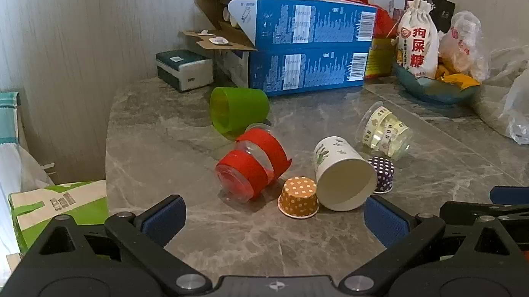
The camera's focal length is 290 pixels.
(1) Suppose I rotate this shot 90° counterclockwise to make it portrait. Will the green cup @ (237, 109) sit lower or higher in the frame than the white paper cup @ (347, 179)?
Options: higher | lower
Solution: lower
(2) Shifting the white paper cup @ (347, 179) which way, right or left in the camera view, would widen the horizontal gap between it and the green cup @ (237, 109)?
Options: left | right
Solution: right
